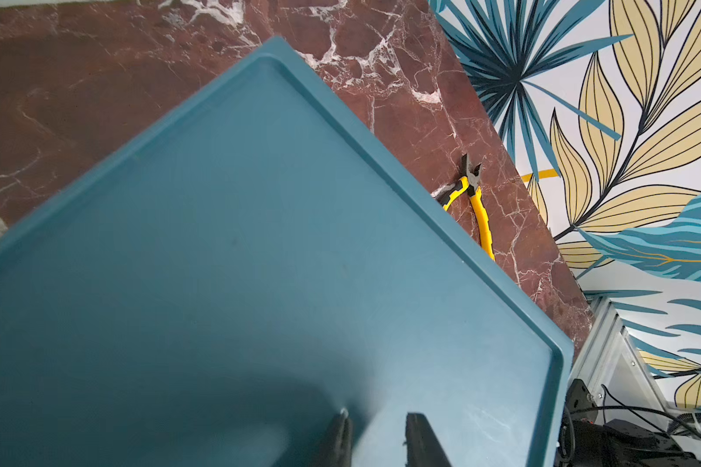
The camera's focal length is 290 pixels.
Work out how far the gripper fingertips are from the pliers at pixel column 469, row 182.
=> It's 0.440 m.
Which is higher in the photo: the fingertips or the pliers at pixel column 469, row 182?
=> The pliers at pixel column 469, row 182 is higher in the photo.
